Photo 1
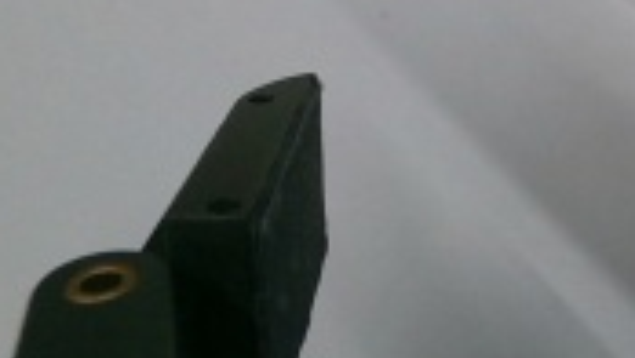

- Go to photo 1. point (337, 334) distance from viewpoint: 0.133 m.
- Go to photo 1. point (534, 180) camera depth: 0.141 m.
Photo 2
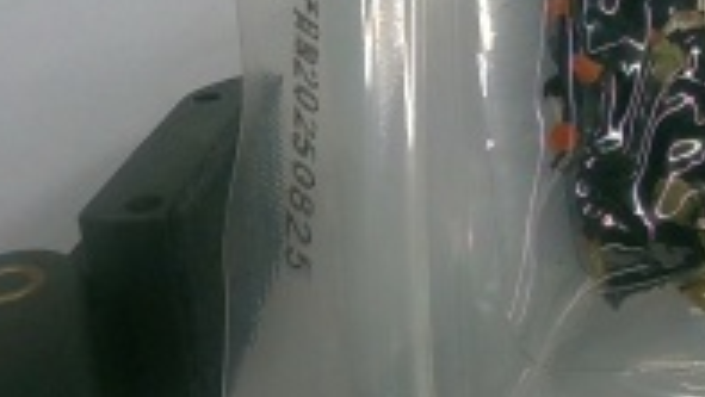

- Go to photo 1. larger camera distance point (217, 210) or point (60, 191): Point (60, 191).
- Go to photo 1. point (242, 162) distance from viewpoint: 0.080 m.
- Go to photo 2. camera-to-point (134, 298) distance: 0.077 m.
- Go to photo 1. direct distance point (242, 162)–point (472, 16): 0.097 m.
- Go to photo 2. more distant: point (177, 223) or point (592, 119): Point (592, 119).
